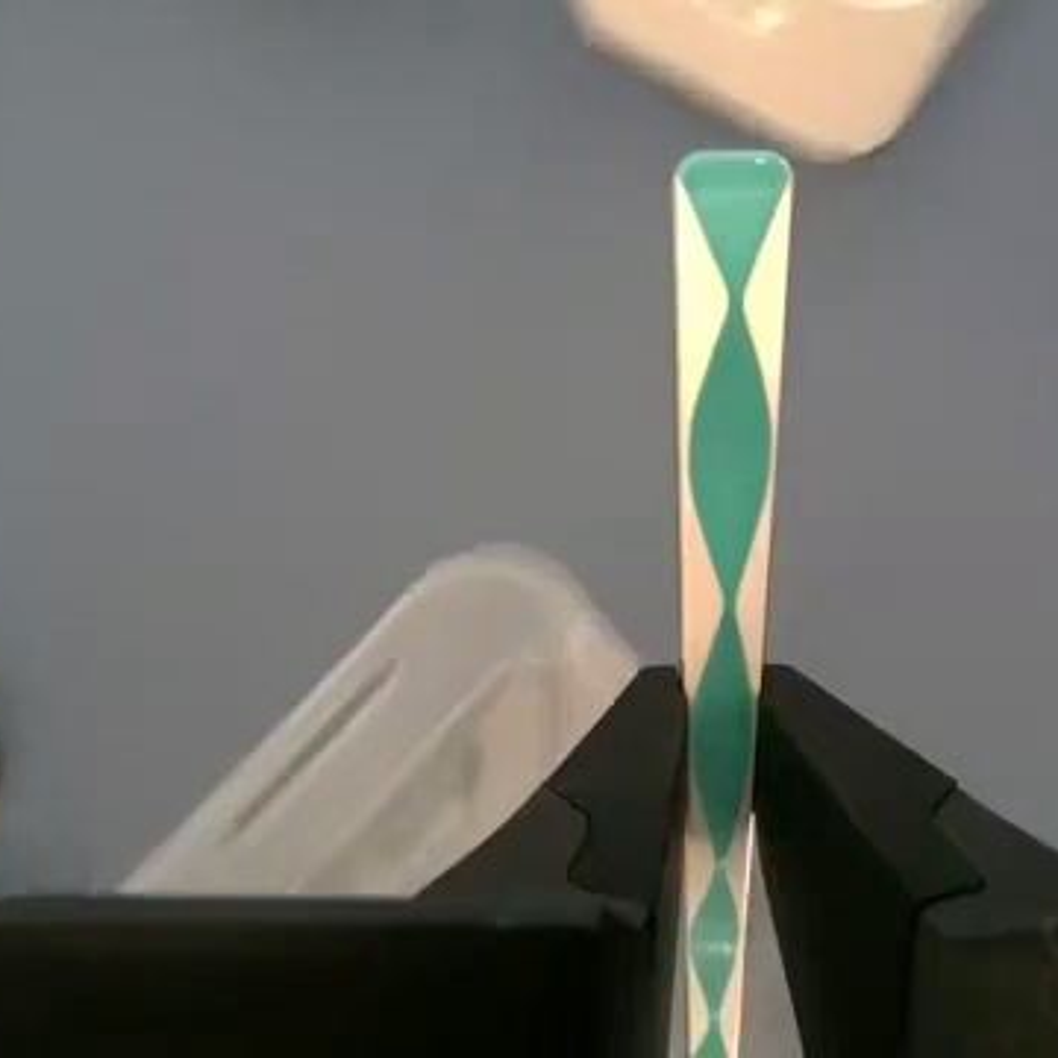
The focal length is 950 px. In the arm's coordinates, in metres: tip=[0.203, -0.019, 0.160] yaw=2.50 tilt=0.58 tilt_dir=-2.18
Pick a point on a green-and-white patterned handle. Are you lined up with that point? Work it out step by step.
Green-and-white patterned handle: at (736, 383)
Where the gripper would land: (671, 737)
Gap right in the image ≈ 0.001 m
Gap up in the image ≈ 0.026 m
Image right, in the arm's axes = (cos(yaw), sin(yaw)) = (cos(2.50), sin(2.50)) = (-0.801, 0.598)
Image up, in the arm's axes = (-sin(yaw), cos(yaw)) = (-0.598, -0.801)
Move = gap right × image right + gap up × image up = 0.001 × (-0.801, 0.598) + 0.026 × (-0.598, -0.801) = (-0.016, -0.020) m
Target = tip + move = (0.203, -0.019) + (-0.016, -0.020) = (0.187, -0.039) m
Length of the move = √((-0.016)² + (-0.020)²) = 0.026 m
Lined up (within 0.02 m)? 0.026 ≥ 0.02, so no
